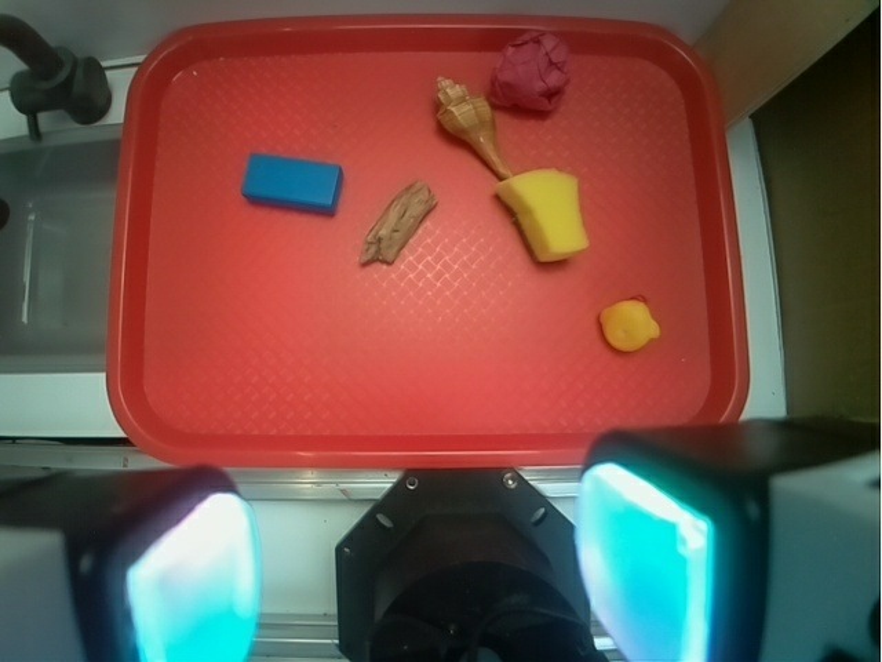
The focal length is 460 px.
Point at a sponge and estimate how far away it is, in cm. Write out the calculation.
Pixel: (277, 179)
Endpoints: (245, 175), (339, 190)
Size in pixels = √((339 - 245)² + (190 - 175)²) = 95 px
True size ≈ 6.3 cm
Distance = focal length · true size / size in pixels = 460 · 6.3 / 95 = 30.5 cm
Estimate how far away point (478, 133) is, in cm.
29.3
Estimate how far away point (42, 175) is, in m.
0.321
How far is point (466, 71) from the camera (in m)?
0.315
